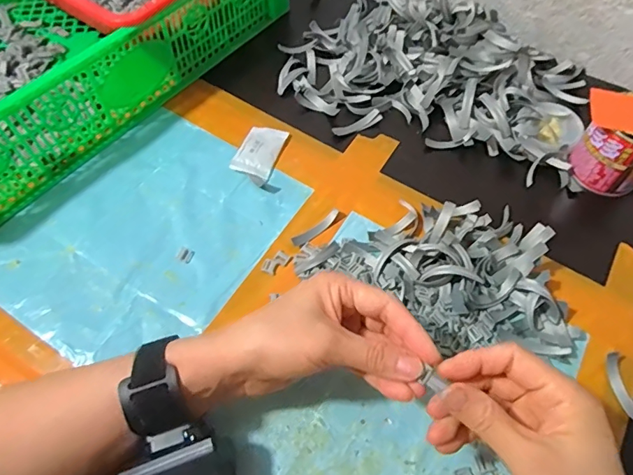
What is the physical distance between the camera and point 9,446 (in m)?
0.285

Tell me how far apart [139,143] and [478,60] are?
0.371 metres

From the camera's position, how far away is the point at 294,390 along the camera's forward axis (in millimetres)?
353

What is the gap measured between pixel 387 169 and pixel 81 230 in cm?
29.5

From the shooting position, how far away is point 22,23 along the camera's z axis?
566 millimetres

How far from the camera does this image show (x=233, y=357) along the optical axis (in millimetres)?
283

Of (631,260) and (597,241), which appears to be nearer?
(631,260)

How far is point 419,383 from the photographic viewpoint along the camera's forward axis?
0.283 meters

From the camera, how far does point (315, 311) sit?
0.296m

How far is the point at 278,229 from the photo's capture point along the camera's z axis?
43.2 centimetres

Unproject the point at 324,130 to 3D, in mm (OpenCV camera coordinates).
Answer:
(9, -113, 501)

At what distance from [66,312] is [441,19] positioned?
48.6 centimetres

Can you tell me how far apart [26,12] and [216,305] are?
1.560 ft

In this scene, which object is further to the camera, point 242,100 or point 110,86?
point 242,100

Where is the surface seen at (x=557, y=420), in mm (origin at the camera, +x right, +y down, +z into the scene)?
(132, 100, 257)

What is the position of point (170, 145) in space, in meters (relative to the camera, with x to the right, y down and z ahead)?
(-0.150, -0.094, 0.484)

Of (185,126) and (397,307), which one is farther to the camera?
(185,126)

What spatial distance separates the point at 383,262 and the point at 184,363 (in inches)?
7.31

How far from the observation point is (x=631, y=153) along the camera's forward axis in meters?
0.403

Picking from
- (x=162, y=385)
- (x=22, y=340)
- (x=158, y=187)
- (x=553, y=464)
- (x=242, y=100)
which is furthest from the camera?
(x=242, y=100)

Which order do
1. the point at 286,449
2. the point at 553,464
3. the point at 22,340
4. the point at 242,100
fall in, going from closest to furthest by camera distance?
the point at 553,464
the point at 286,449
the point at 22,340
the point at 242,100

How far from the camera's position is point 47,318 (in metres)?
0.383

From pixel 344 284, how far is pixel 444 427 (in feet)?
0.339
